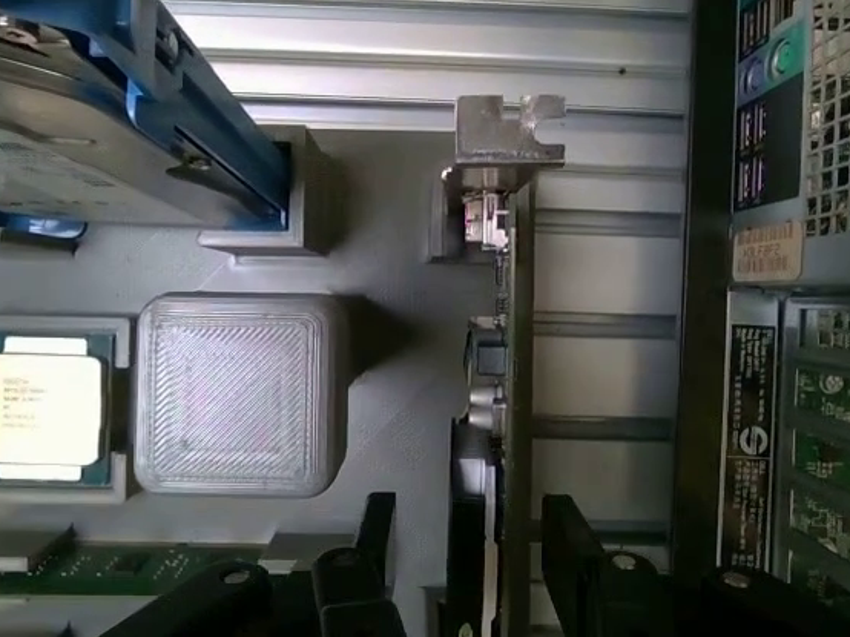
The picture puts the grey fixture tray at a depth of 221 millimeters.
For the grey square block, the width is 29 millimeters.
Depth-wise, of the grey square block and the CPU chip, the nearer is the grey square block.
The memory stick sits 201 millimeters from the camera.
